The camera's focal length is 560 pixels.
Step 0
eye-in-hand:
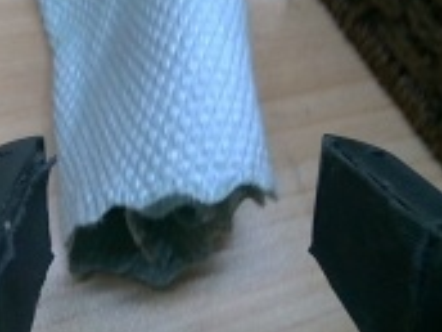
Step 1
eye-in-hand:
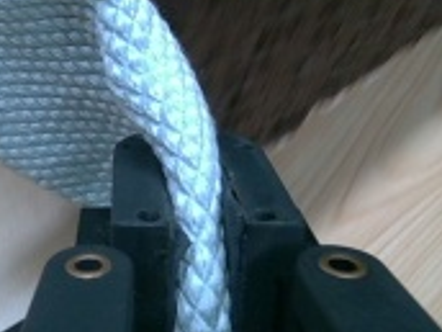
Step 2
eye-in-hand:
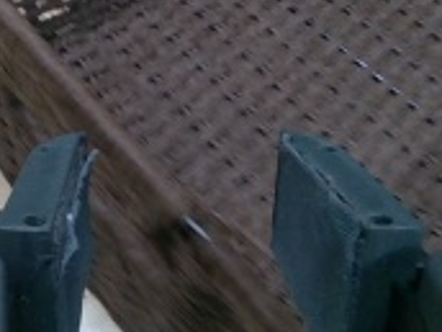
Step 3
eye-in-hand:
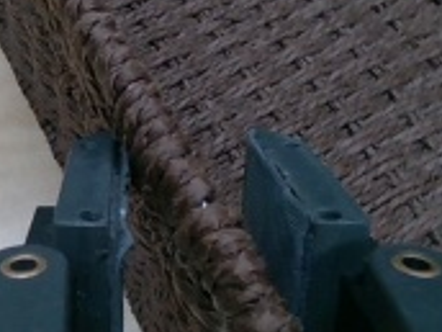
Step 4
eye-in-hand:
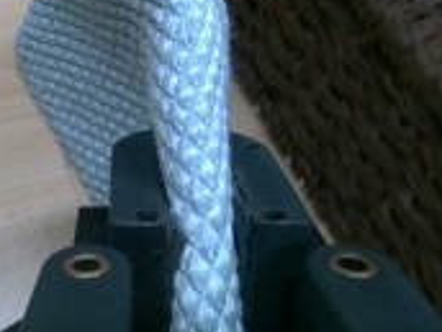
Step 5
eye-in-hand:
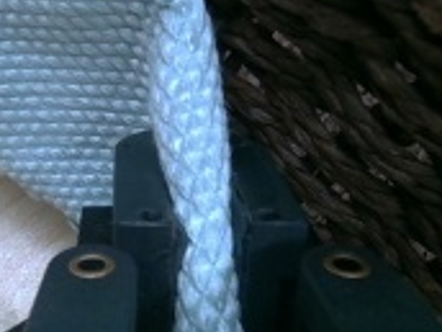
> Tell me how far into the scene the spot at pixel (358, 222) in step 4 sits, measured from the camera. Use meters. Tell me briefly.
About 0.19 m.
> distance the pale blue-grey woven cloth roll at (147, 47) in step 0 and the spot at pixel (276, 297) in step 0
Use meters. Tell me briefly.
Looks like 0.07 m.
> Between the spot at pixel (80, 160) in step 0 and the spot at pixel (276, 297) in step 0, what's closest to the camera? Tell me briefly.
The spot at pixel (80, 160) in step 0, I think.
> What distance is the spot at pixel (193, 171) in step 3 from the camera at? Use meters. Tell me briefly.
About 0.09 m from the camera.
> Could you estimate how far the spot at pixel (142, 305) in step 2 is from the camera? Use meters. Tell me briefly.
About 0.19 m.
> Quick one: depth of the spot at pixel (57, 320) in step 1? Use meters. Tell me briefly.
It's 0.06 m away.
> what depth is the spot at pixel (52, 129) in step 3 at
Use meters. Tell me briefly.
The camera is 0.19 m from the spot at pixel (52, 129) in step 3.
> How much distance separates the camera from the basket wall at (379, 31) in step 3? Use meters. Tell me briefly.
The camera is 0.23 m from the basket wall at (379, 31) in step 3.
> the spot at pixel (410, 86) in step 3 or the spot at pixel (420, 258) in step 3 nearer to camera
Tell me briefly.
I'd say the spot at pixel (420, 258) in step 3.
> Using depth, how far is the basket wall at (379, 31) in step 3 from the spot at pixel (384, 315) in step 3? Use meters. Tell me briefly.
Around 0.19 m.
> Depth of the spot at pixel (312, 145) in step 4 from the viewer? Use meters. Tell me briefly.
0.20 m from the camera.
